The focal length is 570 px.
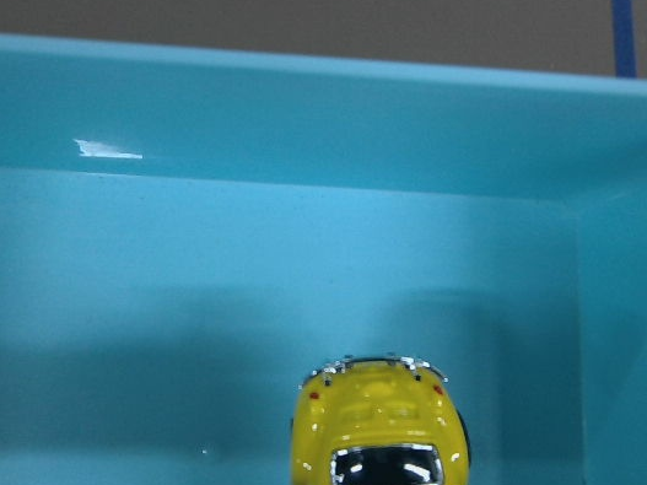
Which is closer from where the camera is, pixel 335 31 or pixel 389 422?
pixel 389 422

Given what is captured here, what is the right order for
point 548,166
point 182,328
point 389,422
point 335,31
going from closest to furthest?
1. point 389,422
2. point 548,166
3. point 182,328
4. point 335,31

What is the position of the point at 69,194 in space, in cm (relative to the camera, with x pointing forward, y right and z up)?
(23.8, -10.6, 2.0)

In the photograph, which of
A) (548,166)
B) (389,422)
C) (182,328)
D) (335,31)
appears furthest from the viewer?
(335,31)

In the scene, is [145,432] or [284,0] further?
[284,0]

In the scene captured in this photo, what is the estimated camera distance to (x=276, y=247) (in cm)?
23.9

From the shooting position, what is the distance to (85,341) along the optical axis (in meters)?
0.23

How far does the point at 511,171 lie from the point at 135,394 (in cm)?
17.3

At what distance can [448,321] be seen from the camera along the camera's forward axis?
23.8 centimetres

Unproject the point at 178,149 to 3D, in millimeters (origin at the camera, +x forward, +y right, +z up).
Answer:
(210, -54, 35)

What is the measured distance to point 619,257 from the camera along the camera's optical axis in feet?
0.74

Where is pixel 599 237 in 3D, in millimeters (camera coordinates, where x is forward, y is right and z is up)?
(236, 116, 2)

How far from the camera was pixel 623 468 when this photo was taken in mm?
218

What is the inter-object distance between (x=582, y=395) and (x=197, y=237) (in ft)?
0.57

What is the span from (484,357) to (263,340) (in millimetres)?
92

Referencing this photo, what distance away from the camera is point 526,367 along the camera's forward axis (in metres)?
0.24

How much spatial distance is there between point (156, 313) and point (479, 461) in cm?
14.5

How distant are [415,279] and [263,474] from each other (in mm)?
100

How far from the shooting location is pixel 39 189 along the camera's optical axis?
0.24 metres

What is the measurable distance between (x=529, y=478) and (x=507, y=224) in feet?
0.35

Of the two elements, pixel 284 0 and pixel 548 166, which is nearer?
pixel 548 166

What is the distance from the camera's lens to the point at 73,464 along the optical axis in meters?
0.22

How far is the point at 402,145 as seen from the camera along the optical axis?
0.20m
